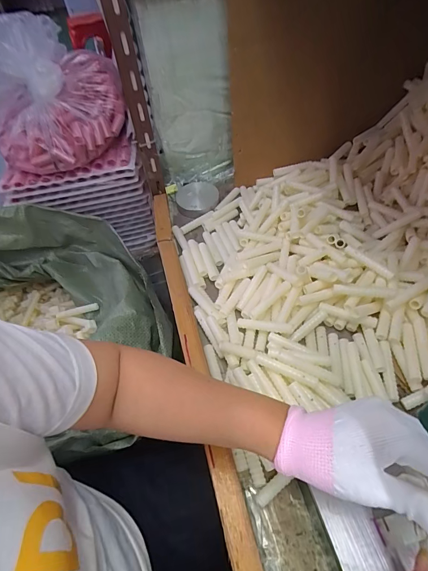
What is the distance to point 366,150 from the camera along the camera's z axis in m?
0.632

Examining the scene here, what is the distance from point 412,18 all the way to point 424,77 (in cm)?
10.1

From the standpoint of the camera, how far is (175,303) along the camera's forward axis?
0.508 metres

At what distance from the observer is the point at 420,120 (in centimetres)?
62.1

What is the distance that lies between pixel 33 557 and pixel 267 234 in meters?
0.505

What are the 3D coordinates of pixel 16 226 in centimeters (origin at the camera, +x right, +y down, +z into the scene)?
(-42.2, -12.7, 70.9)

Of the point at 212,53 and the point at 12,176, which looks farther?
the point at 12,176

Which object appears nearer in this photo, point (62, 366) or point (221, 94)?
point (62, 366)

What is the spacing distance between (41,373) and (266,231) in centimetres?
43.2

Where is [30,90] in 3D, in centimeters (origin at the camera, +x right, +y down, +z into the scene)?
(-38.7, -41.2, 70.0)

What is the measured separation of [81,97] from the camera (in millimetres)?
720

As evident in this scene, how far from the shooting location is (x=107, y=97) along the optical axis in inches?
28.81

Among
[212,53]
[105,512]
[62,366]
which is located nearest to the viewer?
[62,366]

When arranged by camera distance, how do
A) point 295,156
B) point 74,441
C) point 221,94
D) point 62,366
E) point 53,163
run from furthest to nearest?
point 295,156, point 53,163, point 221,94, point 74,441, point 62,366

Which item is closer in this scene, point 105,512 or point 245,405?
point 245,405

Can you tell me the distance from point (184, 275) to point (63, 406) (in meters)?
0.308

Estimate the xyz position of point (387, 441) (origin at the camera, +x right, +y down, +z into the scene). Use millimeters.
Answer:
(121, 109, 230)

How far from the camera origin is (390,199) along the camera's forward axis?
599 mm

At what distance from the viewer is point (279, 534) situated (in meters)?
0.339

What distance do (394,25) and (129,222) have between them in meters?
0.672

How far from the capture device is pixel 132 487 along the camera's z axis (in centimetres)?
42.5

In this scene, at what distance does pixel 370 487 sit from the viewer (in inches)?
9.23

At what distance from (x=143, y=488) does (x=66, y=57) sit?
884 millimetres
